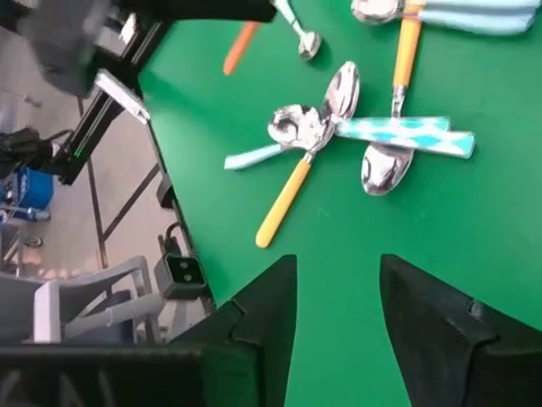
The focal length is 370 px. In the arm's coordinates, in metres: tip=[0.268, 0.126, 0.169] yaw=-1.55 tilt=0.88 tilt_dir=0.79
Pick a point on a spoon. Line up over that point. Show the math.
Spoon: pixel (294, 123)
Going straight down, the gripper lands at: (490, 282)
Error right in the picture ≈ -0.156 m
Error up in the picture ≈ 0.153 m
Picture right, in the arm's axes = (cos(yaw), sin(yaw)) = (cos(-1.55), sin(-1.55)) = (0.021, -1.000)
Picture up, in the arm's axes = (-sin(yaw), cos(yaw)) = (1.000, 0.021)
Move = error right * picture right + error up * picture up = -0.156 * (0.021, -1.000) + 0.153 * (1.000, 0.021) = (0.150, 0.159) m
Goal = tip + move = (0.268, 0.126) + (0.150, 0.159) = (0.418, 0.285) m
Length of the move = sqrt(0.150^2 + 0.159^2) = 0.219 m
Lined up before moving (within 0.02 m)? 0.219 >= 0.02, so no
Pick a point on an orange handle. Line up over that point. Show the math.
Orange handle: pixel (236, 51)
Going straight down, the gripper lands at: (490, 282)
Error right in the picture ≈ -0.271 m
Error up in the picture ≈ 0.297 m
Picture right, in the arm's axes = (cos(yaw), sin(yaw)) = (cos(-1.55), sin(-1.55)) = (0.021, -1.000)
Picture up, in the arm's axes = (-sin(yaw), cos(yaw)) = (1.000, 0.021)
Move = error right * picture right + error up * picture up = -0.271 * (0.021, -1.000) + 0.297 * (1.000, 0.021) = (0.291, 0.277) m
Goal = tip + move = (0.268, 0.126) + (0.291, 0.277) = (0.559, 0.403) m
Length of the move = sqrt(0.291^2 + 0.277^2) = 0.402 m
Lined up before moving (within 0.02 m)? 0.402 >= 0.02, so no
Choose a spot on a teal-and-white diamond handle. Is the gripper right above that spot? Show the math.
Teal-and-white diamond handle: pixel (419, 133)
Going straight down, the gripper lands at: (490, 282)
Error right in the picture ≈ -0.036 m
Error up in the picture ≈ 0.111 m
Picture right, in the arm's axes = (cos(yaw), sin(yaw)) = (cos(-1.55), sin(-1.55)) = (0.021, -1.000)
Picture up, in the arm's axes = (-sin(yaw), cos(yaw)) = (1.000, 0.021)
Move = error right * picture right + error up * picture up = -0.036 * (0.021, -1.000) + 0.111 * (1.000, 0.021) = (0.110, 0.038) m
Goal = tip + move = (0.268, 0.126) + (0.110, 0.038) = (0.378, 0.164) m
Length of the move = sqrt(0.110^2 + 0.038^2) = 0.116 m
Lined up (within 0.02 m)? 0.116 >= 0.02, so no
